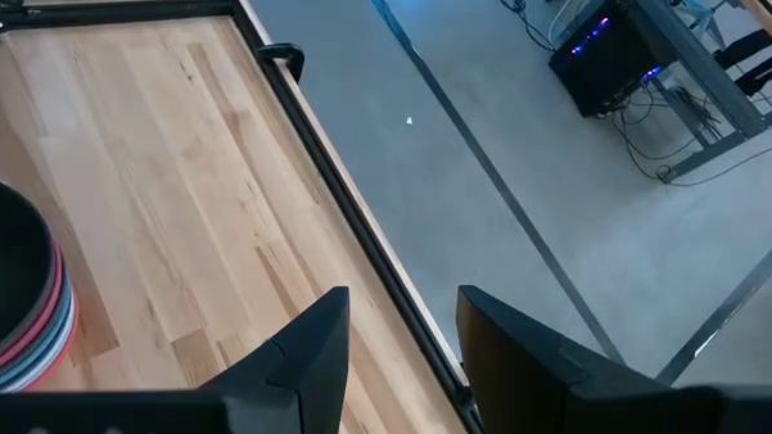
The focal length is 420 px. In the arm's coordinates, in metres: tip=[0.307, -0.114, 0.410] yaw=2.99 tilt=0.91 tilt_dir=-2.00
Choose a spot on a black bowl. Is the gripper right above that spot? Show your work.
Black bowl: pixel (3, 257)
Spot straight below the gripper: (248, 420)
Gap right in the image ≈ -0.223 m
Gap up in the image ≈ 0.104 m
Image right, in the arm's axes = (cos(yaw), sin(yaw)) = (cos(2.99), sin(2.99)) = (-0.989, 0.151)
Image up, in the arm's axes = (-sin(yaw), cos(yaw)) = (-0.151, -0.989)
Move = gap right × image right + gap up × image up = -0.223 × (-0.989, 0.151) + 0.104 × (-0.151, -0.989) = (0.205, -0.137) m
New position = tip + move = (0.307, -0.114) + (0.205, -0.137) = (0.512, -0.251) m
Length of the move = √(0.205² + (-0.137)²) = 0.247 m
Lined up (within 0.02 m)? 0.247 ≥ 0.02, so no
